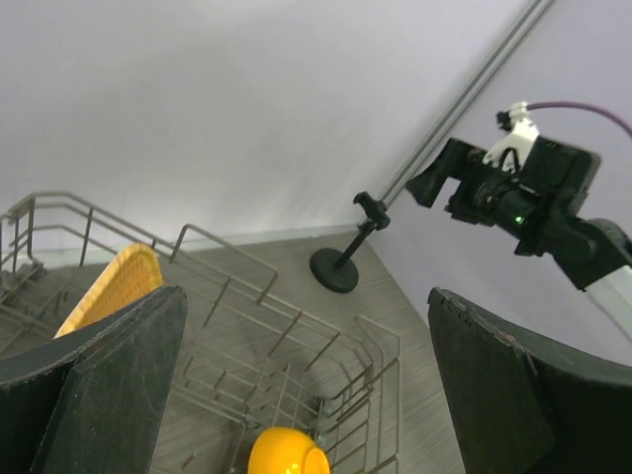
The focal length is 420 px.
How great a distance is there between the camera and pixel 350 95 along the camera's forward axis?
2.322ft

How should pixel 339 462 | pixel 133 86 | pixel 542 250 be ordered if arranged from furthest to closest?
pixel 339 462 > pixel 133 86 > pixel 542 250

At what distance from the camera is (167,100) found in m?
0.541

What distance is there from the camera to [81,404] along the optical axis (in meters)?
0.081

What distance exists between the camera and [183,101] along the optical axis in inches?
21.82

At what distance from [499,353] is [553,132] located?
79.2cm

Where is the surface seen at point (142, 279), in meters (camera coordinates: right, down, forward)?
(-0.200, 0.049, 0.481)

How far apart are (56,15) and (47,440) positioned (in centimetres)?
47.1

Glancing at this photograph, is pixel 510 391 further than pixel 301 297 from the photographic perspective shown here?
No

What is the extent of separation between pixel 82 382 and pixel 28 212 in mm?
543

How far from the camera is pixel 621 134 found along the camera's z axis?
2.209 feet

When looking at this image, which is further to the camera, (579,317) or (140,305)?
(579,317)

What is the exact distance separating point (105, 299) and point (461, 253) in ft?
2.374

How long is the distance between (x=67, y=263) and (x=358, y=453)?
0.529 meters

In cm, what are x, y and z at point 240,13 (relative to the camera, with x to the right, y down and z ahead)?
(-9.1, -26.7, 50.1)

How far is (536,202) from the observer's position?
18.64 inches

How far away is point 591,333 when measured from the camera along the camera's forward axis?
73.1cm

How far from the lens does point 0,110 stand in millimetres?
450

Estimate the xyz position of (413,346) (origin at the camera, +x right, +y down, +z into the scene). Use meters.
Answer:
(0.200, 0.225, 0.861)

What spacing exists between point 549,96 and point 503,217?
0.393 metres

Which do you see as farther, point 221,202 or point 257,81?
point 221,202

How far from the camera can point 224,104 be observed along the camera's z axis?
1.943 ft

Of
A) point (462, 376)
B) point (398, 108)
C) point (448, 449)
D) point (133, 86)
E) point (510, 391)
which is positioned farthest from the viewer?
point (398, 108)
